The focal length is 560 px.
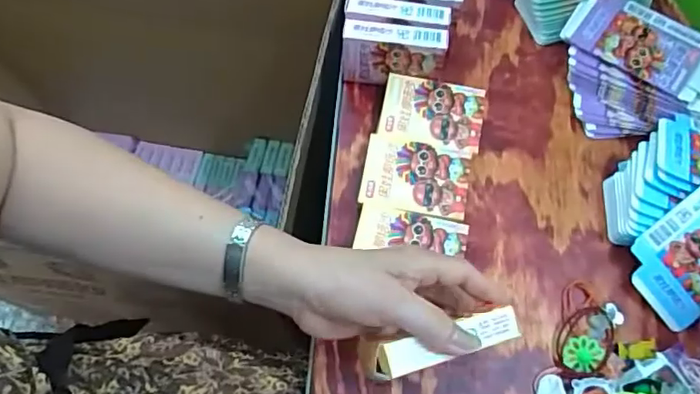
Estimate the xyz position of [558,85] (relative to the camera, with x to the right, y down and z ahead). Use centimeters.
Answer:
(20.7, -11.0, 54.5)

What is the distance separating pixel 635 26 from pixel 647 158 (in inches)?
5.76

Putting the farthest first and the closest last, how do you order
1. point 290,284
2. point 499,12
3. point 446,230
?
point 499,12 > point 446,230 > point 290,284

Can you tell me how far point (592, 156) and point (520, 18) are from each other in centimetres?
16.8

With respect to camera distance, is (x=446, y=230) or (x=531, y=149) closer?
(x=446, y=230)

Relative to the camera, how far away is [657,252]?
17.85 inches

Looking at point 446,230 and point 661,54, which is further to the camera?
point 661,54

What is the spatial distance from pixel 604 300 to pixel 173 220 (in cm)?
35.1

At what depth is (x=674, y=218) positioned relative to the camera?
1.483 ft

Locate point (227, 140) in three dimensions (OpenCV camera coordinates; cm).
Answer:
(-21.2, -9.7, 98.2)

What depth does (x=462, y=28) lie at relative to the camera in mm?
575

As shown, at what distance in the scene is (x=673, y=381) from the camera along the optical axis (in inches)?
16.21

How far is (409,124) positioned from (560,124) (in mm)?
155

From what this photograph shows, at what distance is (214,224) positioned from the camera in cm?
35.0

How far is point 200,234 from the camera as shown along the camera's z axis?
1.139 feet

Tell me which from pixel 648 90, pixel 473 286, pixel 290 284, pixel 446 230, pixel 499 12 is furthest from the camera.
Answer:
pixel 499 12

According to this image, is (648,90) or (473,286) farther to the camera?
(648,90)

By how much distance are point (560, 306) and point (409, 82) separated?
0.242m

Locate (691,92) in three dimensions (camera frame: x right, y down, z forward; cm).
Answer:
(31.7, -9.7, 50.3)

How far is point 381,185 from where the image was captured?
1.573 feet

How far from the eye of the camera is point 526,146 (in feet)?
1.716

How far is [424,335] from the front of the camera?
330 millimetres

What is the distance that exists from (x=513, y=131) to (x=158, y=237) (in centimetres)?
34.1
